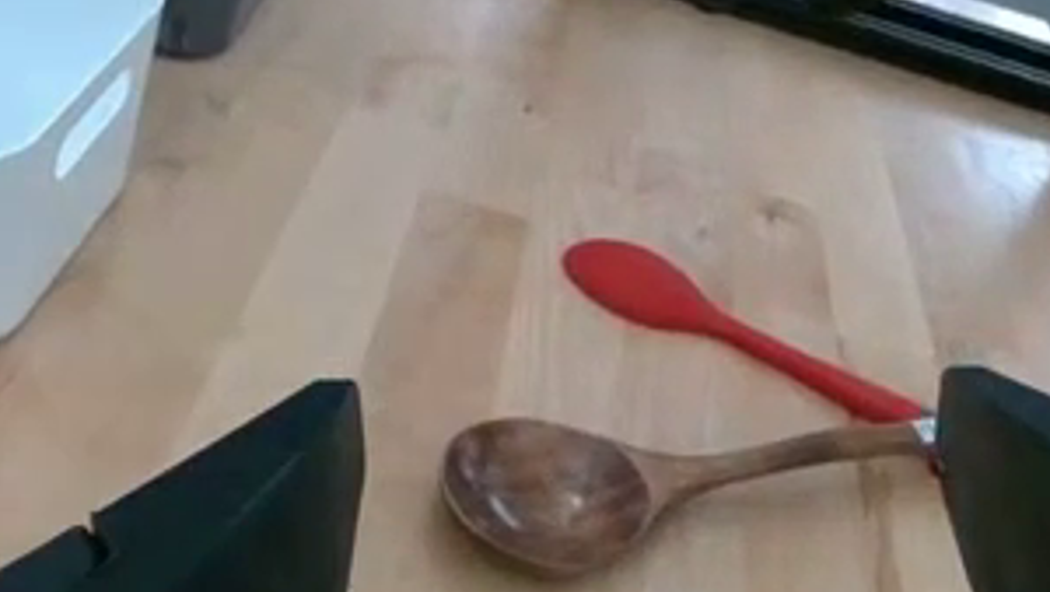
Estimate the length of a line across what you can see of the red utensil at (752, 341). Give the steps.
True size ≈ 15.0 cm
Endpoints: (567, 249), (905, 418)
Apparent size = √((905 - 567)² + (418 - 249)²) = 378 px
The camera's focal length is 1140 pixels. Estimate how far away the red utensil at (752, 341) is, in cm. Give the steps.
Depth = focal length · true size / apparent size = 1140 · 15.0 / 378 = 45.2 cm
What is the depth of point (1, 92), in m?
0.44
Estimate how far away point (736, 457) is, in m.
0.39
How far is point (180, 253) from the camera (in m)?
0.42
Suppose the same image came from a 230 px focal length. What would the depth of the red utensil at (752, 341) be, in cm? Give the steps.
Depth = focal length · true size / apparent size = 230 · 15.0 / 378 = 9.1 cm
